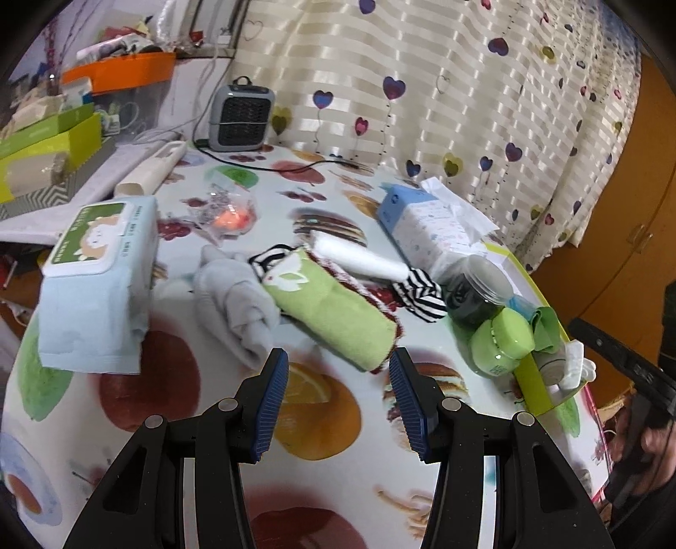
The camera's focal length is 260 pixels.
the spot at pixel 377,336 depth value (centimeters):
18
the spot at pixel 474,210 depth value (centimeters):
29
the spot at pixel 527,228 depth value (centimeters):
85
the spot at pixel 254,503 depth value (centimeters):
11
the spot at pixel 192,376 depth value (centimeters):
15
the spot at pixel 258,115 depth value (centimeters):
39
